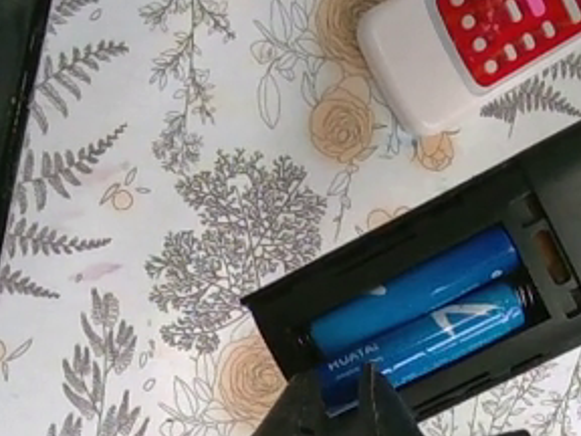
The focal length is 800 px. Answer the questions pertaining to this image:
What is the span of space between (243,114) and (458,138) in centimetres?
8.9

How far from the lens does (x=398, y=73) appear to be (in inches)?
12.12

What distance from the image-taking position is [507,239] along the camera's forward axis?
0.144 metres

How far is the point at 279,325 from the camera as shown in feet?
0.498

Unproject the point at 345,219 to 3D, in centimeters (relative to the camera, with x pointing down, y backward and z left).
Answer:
(0.1, -32.1, -2.3)

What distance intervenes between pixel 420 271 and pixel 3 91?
0.676ft

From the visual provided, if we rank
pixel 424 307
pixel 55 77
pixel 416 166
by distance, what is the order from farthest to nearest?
pixel 416 166, pixel 55 77, pixel 424 307

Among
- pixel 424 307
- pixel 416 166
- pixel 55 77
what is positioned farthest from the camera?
pixel 416 166

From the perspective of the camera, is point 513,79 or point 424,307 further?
point 513,79

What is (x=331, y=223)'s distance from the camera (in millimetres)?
320

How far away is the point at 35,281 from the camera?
30.0cm

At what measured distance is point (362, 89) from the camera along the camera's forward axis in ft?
1.050

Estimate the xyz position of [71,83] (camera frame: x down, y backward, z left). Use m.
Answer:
(-0.048, -0.301, 0.079)

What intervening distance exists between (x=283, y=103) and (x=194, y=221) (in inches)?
2.25

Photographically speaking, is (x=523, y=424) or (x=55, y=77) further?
(x=523, y=424)

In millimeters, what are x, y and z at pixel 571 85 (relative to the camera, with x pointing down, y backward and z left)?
(-56, -336, -120)

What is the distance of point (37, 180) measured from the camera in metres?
0.299

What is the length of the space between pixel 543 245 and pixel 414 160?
0.602ft

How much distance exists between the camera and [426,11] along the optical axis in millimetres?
307

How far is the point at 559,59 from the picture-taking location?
33.5 centimetres

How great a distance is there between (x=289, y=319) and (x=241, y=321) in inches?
6.53

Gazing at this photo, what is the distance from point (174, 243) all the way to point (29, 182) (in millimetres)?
57
